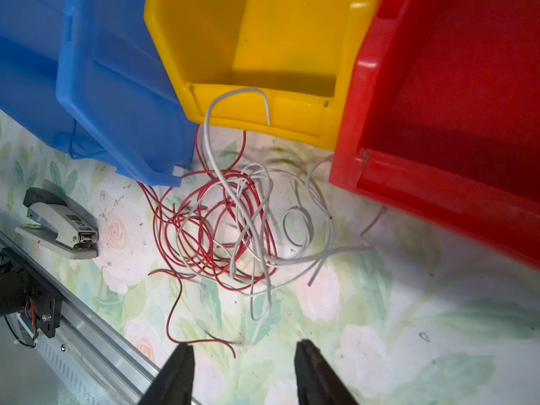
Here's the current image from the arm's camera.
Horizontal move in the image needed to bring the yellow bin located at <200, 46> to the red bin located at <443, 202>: right.
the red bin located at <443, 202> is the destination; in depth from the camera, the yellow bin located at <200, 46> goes closer
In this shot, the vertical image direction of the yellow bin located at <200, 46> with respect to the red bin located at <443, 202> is up.
